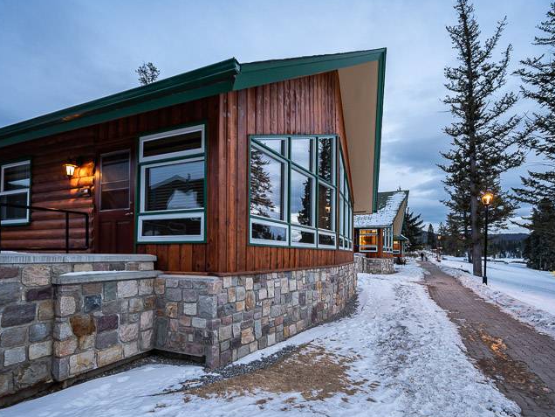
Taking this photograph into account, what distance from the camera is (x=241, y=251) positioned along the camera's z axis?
15.5 ft

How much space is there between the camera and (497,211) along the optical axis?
20.1 m

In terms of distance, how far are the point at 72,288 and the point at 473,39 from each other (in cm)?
2344

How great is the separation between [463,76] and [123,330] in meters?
22.2

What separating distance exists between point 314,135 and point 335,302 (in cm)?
435

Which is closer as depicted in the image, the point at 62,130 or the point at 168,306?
the point at 168,306

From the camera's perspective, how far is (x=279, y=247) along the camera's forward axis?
570cm

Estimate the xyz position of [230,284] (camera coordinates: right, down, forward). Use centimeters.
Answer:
(-65, 109, 446)

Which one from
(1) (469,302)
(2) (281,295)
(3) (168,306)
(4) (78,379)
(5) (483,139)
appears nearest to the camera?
(4) (78,379)

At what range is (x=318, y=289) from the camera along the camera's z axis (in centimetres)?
711

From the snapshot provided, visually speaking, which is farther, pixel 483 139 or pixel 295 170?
pixel 483 139

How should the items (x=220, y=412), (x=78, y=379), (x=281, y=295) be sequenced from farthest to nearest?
1. (x=281, y=295)
2. (x=78, y=379)
3. (x=220, y=412)

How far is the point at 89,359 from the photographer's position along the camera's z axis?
12.7 ft

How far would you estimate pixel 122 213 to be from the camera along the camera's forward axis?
5704 millimetres

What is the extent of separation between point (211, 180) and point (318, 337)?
3.58 metres

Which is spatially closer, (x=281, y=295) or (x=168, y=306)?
(x=168, y=306)

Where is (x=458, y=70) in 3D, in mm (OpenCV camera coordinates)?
(11428, -8663, 18586)

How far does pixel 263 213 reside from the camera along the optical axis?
17.9 feet

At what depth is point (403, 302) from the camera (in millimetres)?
9018

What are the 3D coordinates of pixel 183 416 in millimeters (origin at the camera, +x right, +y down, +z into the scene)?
(-866, 1948, 2948)

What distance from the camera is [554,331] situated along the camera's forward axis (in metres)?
5.88

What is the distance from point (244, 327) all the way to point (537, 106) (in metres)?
18.3

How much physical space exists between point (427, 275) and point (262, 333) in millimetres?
16969
